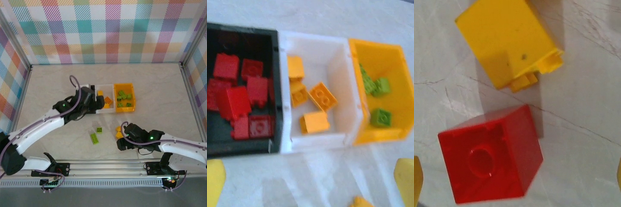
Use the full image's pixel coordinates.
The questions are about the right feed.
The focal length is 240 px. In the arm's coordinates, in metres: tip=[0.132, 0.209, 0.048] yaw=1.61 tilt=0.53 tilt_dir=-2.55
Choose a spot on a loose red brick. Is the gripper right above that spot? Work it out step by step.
Loose red brick: at (491, 152)
Going straight down, the gripper lands at: (520, 165)
Error right in the picture: about -0.012 m
Error up in the picture: about 0.003 m
Picture right, in the arm's axes = (cos(yaw), sin(yaw)) = (cos(1.61), sin(1.61)) = (-0.039, 0.999)
Picture up, in the arm's axes = (-sin(yaw), cos(yaw)) = (-0.999, -0.039)
Move = error right * picture right + error up * picture up = -0.012 * (-0.039, 0.999) + 0.003 * (-0.999, -0.039) = (-0.003, -0.012) m
New position = tip + move = (0.132, 0.209) + (-0.003, -0.012) = (0.129, 0.197) m
Length of the move = sqrt((-0.003)^2 + (-0.012)^2) = 0.012 m
Lined up (within 0.02 m)? 0.012 < 0.02, so yes
